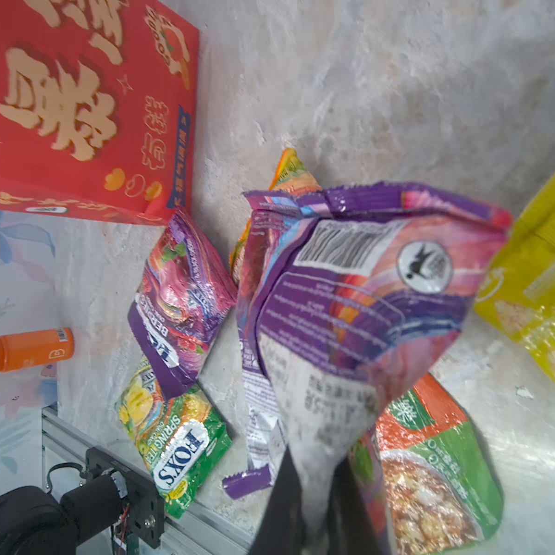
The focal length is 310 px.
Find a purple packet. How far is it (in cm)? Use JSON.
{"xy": [185, 297], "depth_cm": 30.9}
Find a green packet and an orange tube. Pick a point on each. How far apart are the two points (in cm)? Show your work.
Green packet: pixel (176, 430), depth ≈ 34.4 cm
Orange tube: pixel (15, 351), depth ≈ 47.4 cm
Difference in the image plane ≈ 30.9 cm
Depth difference = 47.4 - 34.4 = 13.0 cm
Total distance = sqrt(difference in the image plane^2 + depth difference^2) = sqrt(30.9^2 + 13.0^2) = 33.5 cm
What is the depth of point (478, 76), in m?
0.205
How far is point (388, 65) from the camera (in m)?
0.237
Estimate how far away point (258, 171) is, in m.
0.308
